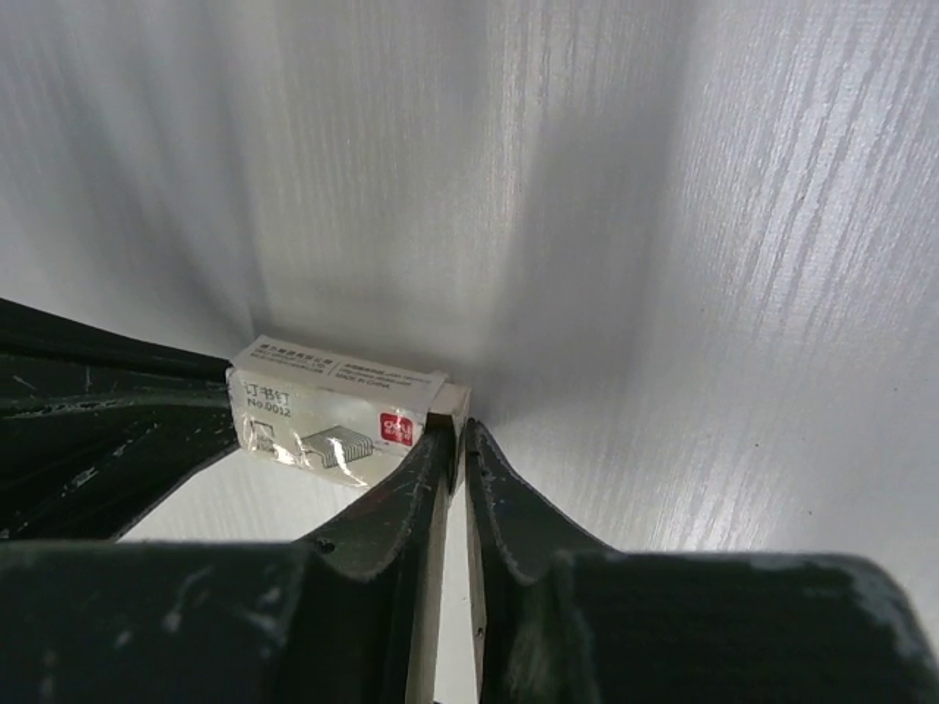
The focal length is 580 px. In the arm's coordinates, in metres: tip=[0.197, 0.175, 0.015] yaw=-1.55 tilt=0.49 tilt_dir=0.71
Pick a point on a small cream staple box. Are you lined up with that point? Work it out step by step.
Small cream staple box: at (338, 417)
Going straight down, the gripper lands at: (454, 434)
Error right in the picture ≈ -0.026 m
Error up in the picture ≈ 0.009 m
Picture right, in the arm's axes = (cos(yaw), sin(yaw)) = (cos(-1.55), sin(-1.55)) = (0.021, -1.000)
Picture up, in the arm's axes = (-sin(yaw), cos(yaw)) = (1.000, 0.021)
Move = error right × picture right + error up × picture up = -0.026 × (0.021, -1.000) + 0.009 × (1.000, 0.021) = (0.008, 0.026) m
New position = tip + move = (0.197, 0.175) + (0.008, 0.026) = (0.205, 0.201) m
Distance to move = √(0.008² + 0.026²) = 0.027 m
Lined up (within 0.02 m)? 0.027 ≥ 0.02, so no
